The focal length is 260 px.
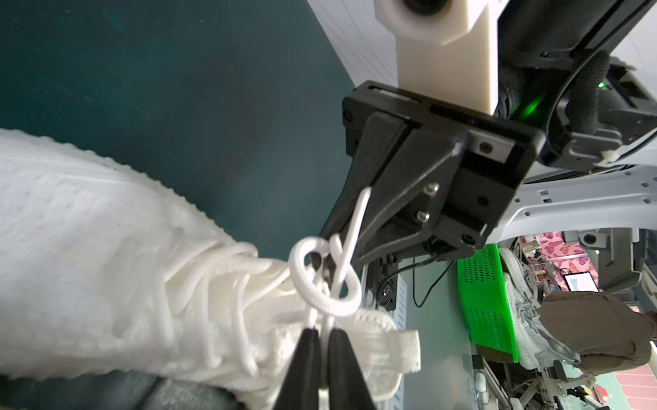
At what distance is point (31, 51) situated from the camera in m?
0.133

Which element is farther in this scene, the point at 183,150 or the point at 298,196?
the point at 298,196

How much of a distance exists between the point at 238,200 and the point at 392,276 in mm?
259

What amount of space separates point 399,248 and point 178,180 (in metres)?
0.154

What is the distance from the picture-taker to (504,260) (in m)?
0.637

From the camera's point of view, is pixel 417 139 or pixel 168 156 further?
pixel 168 156

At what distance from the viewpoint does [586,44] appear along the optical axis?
138mm

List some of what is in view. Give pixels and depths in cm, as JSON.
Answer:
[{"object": "loose knot", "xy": [319, 294], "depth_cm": 9.0}]

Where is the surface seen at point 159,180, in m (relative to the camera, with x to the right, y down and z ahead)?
(-0.113, -0.016, 0.168)

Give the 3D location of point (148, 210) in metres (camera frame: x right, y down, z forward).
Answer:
(-0.087, 0.002, 0.123)

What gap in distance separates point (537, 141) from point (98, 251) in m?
0.198

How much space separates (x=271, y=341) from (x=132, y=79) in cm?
18.5

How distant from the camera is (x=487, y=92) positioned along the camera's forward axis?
115 millimetres

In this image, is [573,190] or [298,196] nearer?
[298,196]

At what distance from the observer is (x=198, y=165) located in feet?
0.637

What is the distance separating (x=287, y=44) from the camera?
1.177ft

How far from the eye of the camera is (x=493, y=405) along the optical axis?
25.03 inches

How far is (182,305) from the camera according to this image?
11.3cm
